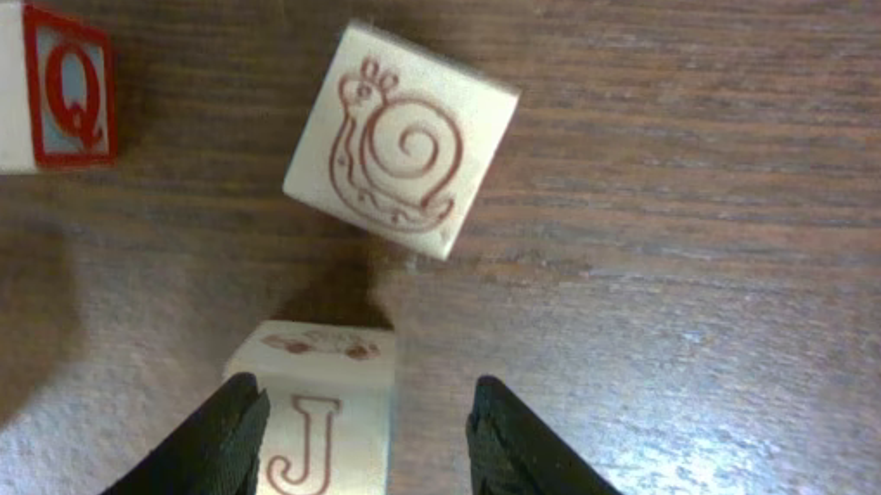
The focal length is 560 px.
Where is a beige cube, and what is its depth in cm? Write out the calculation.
Location: (407, 122)
Endpoints: (362, 228), (435, 58)
Span in pixels = sqrt((435 - 362)**2 + (228 - 58)**2) = 185 px
Physical span ~ 3.0 cm
Distance from the camera = focal length * physical span / span in pixels = 560 * 3.0 / 185 = 9.1 cm
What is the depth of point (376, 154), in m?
0.09
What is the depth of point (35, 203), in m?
0.13
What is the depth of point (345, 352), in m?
0.11
